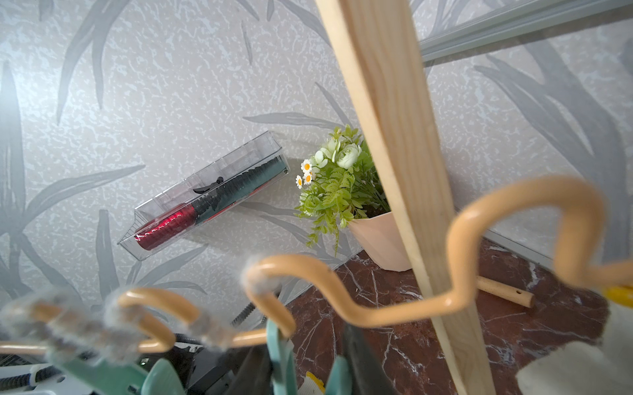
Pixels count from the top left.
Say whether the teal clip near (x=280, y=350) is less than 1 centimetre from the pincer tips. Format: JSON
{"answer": false}
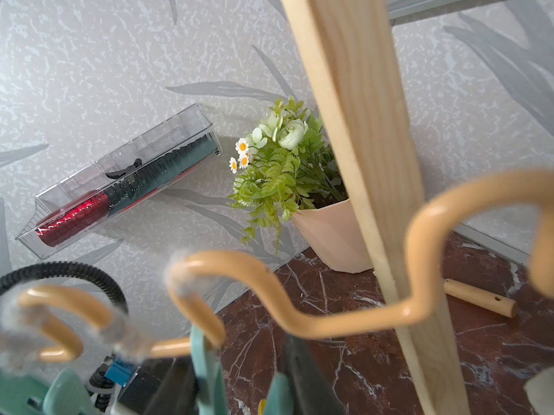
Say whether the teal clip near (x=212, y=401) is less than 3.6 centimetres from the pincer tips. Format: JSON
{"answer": true}
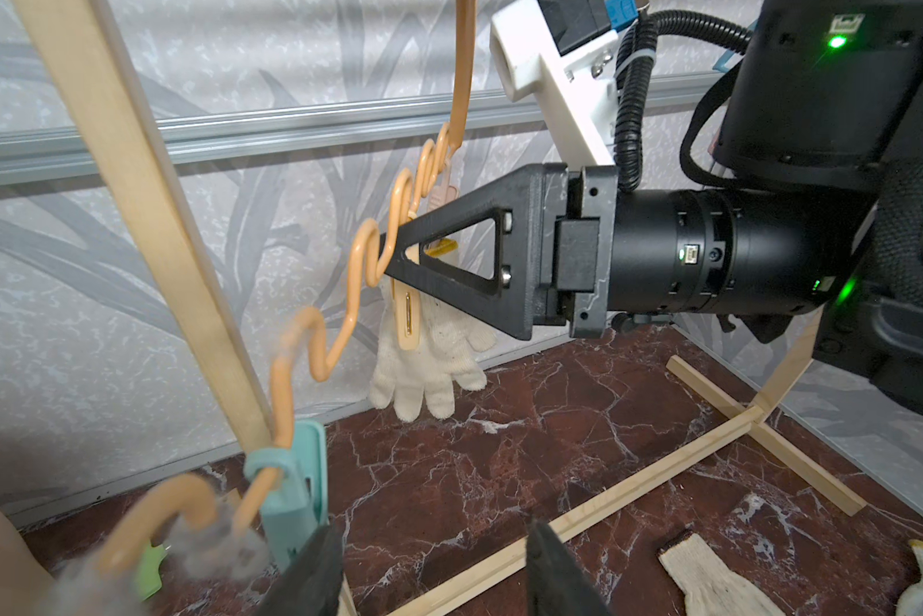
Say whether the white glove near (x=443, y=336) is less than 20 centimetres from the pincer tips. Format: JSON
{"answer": true}
